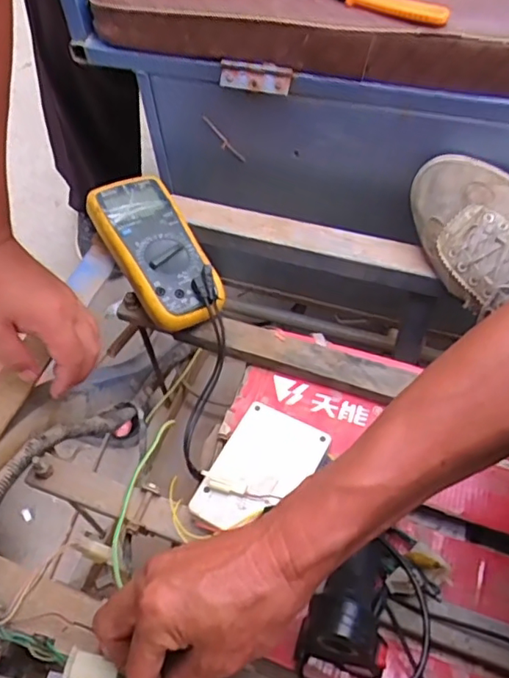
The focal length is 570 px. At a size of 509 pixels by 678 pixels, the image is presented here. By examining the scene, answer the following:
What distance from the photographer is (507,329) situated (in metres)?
0.323

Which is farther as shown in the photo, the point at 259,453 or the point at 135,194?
the point at 135,194

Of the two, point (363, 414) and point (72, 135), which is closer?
point (363, 414)

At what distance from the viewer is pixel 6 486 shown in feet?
1.572

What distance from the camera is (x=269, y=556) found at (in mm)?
333

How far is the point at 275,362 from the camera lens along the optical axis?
0.565 meters

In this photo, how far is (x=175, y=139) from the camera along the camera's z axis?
0.651 metres

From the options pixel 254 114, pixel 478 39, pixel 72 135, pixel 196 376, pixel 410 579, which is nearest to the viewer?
pixel 410 579

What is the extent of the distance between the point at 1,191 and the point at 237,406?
0.921 ft

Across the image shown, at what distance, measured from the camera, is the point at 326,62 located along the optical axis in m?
0.519

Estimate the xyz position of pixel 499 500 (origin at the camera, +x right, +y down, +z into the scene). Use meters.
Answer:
(0.206, 0.135, 0.486)

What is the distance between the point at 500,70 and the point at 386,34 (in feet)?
0.329

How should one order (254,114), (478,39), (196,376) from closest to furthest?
(478,39) < (254,114) < (196,376)

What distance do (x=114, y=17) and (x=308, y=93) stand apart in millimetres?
213

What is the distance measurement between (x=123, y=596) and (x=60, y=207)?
3.432 ft

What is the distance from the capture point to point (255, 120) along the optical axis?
0.588 meters

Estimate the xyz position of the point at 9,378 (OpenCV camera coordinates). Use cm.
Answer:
(-22.4, 3.6, 51.5)

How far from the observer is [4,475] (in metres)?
0.481

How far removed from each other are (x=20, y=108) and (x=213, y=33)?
99.8 cm

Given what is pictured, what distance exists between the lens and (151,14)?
21.30 inches

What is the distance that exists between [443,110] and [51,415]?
470 millimetres

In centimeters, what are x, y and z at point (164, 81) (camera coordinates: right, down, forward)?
(-9.5, -27.2, 58.3)
